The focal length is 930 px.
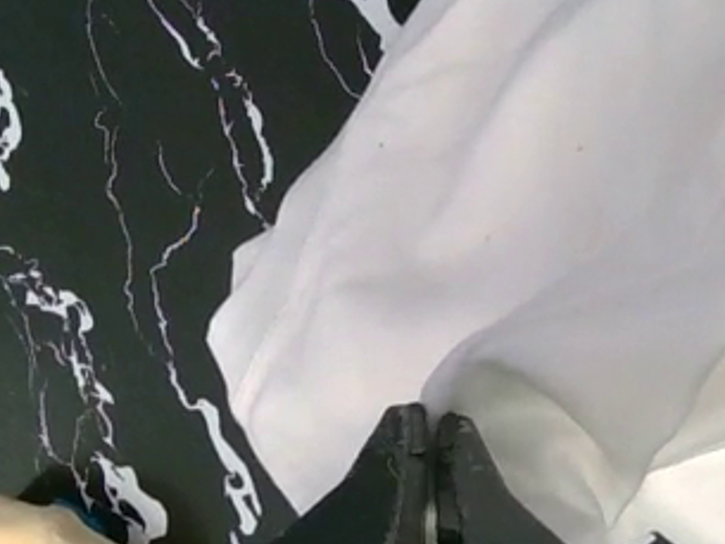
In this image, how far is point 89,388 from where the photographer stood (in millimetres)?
349

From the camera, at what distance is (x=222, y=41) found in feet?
0.919

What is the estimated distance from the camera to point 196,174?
298 millimetres

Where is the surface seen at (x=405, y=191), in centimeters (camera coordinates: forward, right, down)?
(20.4, 1.0, -1.8)

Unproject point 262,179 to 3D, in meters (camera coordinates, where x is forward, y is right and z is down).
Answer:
(0.287, -0.030, -0.028)

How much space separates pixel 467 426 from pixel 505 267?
0.186ft

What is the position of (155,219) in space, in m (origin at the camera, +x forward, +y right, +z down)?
(0.311, -0.067, -0.017)

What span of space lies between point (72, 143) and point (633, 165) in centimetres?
21.4

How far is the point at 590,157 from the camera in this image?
0.559ft

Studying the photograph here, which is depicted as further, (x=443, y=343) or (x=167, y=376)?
(x=167, y=376)

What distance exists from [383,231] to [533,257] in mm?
39

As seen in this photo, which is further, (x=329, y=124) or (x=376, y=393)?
(x=329, y=124)

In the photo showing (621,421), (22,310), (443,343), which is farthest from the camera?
(22,310)

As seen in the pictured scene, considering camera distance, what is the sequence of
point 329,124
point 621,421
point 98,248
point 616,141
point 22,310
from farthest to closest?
point 22,310 → point 98,248 → point 329,124 → point 616,141 → point 621,421

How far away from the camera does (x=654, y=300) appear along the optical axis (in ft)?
0.465

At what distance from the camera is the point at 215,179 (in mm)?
295

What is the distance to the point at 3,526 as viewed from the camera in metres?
0.358

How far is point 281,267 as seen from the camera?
23.6 cm

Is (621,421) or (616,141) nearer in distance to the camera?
(621,421)

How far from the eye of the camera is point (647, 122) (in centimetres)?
16.1

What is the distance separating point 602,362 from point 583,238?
36 millimetres
